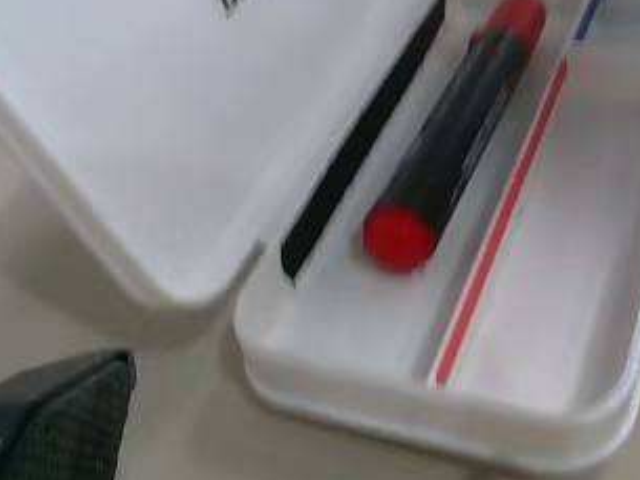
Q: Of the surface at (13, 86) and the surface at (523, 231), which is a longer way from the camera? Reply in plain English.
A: The surface at (523, 231) is farther.
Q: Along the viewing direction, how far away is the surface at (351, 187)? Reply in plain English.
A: It's 21.9 centimetres away.
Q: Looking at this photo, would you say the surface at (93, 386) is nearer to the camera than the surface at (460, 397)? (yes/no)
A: yes
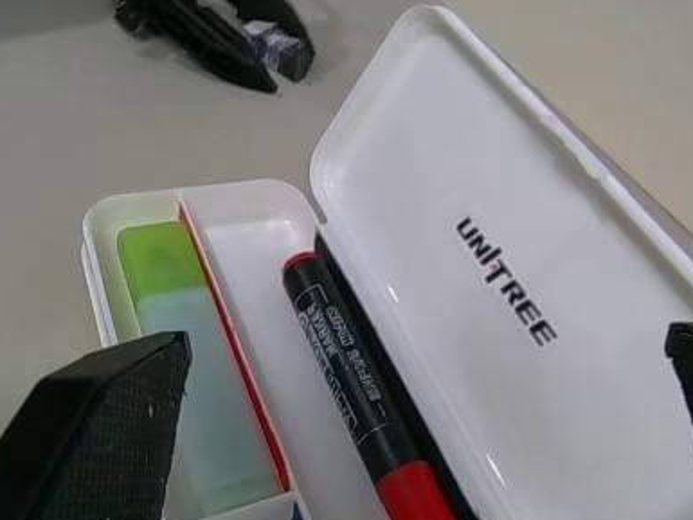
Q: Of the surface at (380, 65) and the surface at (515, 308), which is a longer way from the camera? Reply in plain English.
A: The surface at (380, 65) is farther.
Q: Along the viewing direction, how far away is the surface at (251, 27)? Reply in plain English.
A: It's 39.2 centimetres away.
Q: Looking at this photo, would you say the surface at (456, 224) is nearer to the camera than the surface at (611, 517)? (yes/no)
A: no
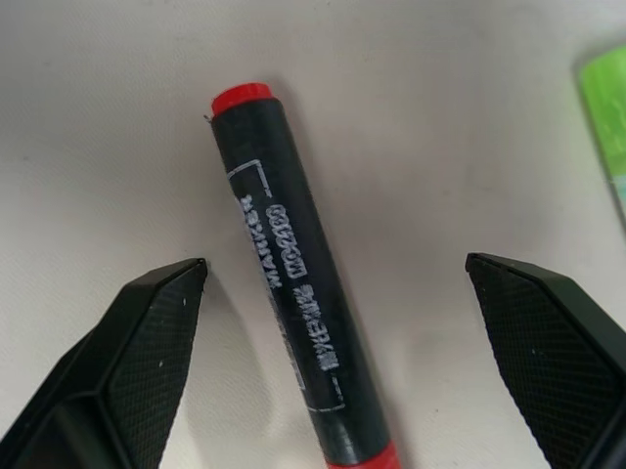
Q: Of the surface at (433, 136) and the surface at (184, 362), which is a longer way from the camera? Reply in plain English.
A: The surface at (433, 136) is farther.
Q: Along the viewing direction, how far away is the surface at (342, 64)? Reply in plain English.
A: It's 10.7 centimetres away.
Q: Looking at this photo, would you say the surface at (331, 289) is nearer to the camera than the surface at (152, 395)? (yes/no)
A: no
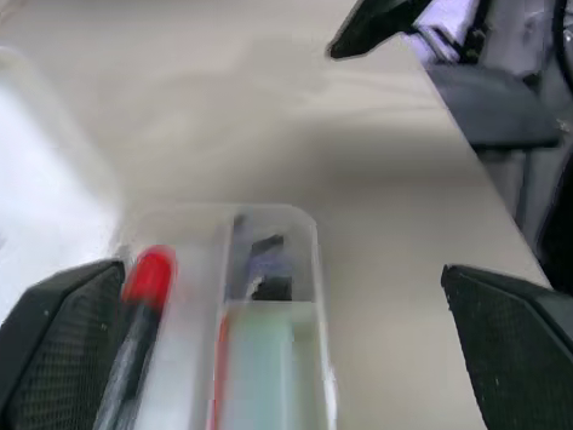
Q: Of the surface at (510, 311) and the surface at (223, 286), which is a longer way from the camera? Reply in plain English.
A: The surface at (223, 286) is farther.
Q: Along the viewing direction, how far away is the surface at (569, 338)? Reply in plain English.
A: It's 6.6 centimetres away.
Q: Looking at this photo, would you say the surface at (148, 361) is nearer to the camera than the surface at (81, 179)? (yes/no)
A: yes
